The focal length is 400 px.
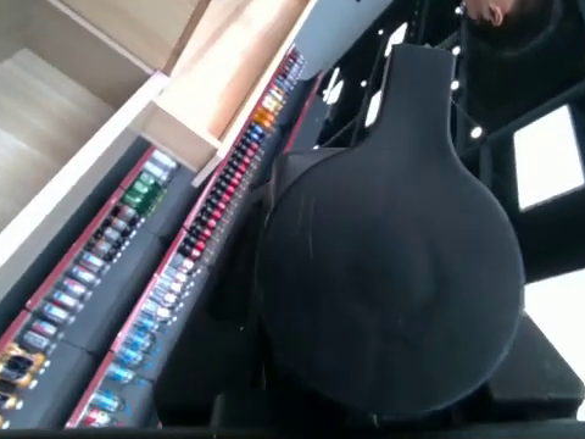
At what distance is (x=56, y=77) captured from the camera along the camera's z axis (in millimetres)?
746

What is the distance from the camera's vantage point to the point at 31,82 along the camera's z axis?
71.4 centimetres

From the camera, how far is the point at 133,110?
674mm

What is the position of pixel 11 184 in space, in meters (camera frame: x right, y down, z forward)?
(-0.440, -0.055, 0.632)

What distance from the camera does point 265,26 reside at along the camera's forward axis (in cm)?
126.1

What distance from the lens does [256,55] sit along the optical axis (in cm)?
116.9

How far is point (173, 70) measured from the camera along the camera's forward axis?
2.518 ft

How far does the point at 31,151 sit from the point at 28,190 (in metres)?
0.07

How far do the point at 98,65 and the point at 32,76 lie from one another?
119 mm

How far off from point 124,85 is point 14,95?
196mm

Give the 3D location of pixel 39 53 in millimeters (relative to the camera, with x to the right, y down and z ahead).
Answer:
(-468, -309, 744)

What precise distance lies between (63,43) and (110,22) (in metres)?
0.12

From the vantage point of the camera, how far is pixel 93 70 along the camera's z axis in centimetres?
80.0

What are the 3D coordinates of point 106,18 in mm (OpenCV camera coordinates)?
(-334, -362, 720)

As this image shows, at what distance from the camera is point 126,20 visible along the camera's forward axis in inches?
28.19

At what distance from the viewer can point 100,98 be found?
0.79m
